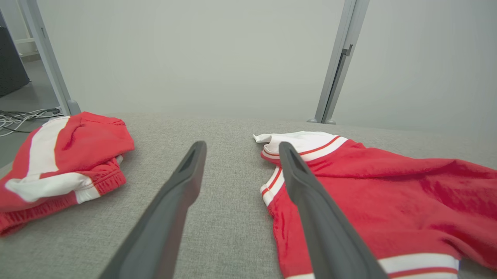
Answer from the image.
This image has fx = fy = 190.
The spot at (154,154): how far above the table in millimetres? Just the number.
0
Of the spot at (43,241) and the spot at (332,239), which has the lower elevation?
spot at (43,241)
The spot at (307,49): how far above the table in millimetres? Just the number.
93
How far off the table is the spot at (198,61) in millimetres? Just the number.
45
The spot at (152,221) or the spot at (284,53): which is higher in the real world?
spot at (152,221)
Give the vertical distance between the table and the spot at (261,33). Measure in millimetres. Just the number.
131
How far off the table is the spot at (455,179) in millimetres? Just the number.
21
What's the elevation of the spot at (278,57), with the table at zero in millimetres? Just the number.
67
